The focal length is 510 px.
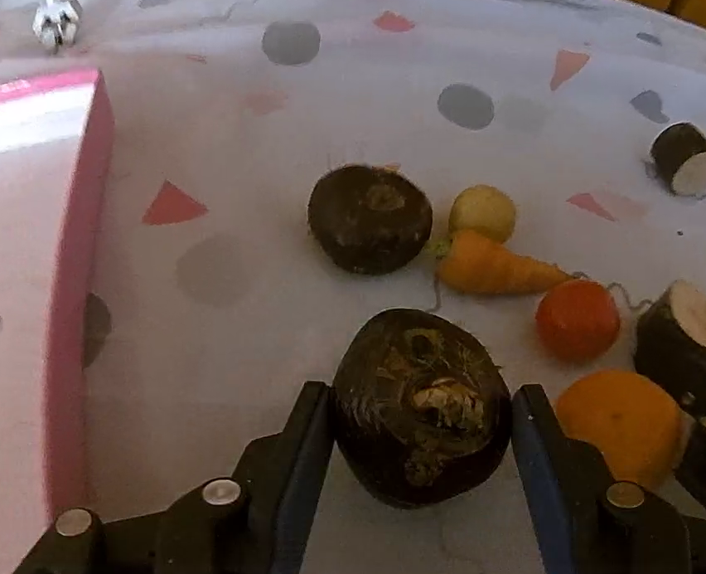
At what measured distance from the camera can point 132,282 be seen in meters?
0.161

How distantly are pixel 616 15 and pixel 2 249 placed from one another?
1.519ft

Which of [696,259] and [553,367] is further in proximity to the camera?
[696,259]

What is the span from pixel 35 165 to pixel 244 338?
127 mm

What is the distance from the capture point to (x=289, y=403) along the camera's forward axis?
0.145 metres

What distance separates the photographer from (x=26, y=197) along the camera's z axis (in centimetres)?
17.4

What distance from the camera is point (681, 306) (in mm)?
157

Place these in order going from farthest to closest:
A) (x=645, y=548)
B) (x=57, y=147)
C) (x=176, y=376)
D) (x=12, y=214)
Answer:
(x=57, y=147)
(x=12, y=214)
(x=176, y=376)
(x=645, y=548)

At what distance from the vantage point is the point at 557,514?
0.246 ft

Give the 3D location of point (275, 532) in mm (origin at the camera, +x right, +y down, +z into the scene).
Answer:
(-13, 39, 73)

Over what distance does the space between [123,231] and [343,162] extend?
9.6 cm

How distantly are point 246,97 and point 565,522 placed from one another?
21.9cm

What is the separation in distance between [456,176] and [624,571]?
0.184 meters

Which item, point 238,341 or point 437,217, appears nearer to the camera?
point 238,341

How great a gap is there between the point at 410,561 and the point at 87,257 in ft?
0.447

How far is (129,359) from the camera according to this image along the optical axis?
0.474 ft

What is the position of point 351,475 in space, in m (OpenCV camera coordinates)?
(-0.001, 0.052, 0.134)

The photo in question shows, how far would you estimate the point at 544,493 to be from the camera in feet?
0.269

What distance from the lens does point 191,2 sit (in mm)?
290

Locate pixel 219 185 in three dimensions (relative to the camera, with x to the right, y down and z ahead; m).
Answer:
(-0.053, -0.039, 0.194)

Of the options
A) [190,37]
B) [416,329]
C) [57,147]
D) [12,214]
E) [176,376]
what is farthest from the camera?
[190,37]

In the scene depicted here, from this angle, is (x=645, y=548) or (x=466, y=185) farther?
(x=466, y=185)

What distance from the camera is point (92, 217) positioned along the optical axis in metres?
0.164
